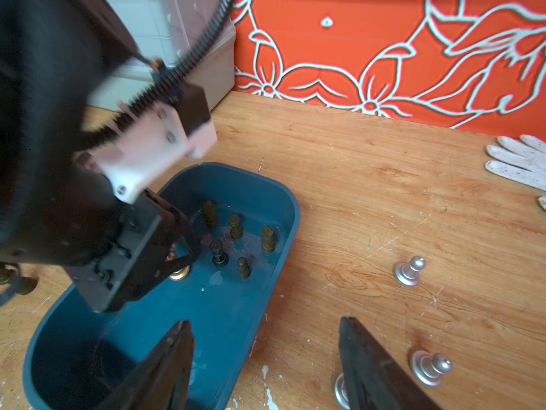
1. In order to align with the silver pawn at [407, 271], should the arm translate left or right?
Right.
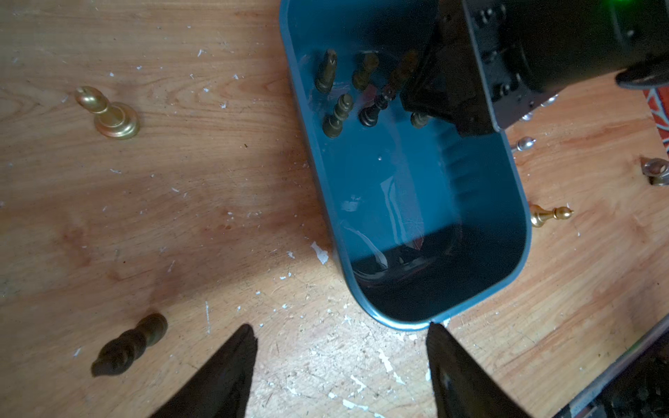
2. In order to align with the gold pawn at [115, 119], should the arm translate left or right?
Left.
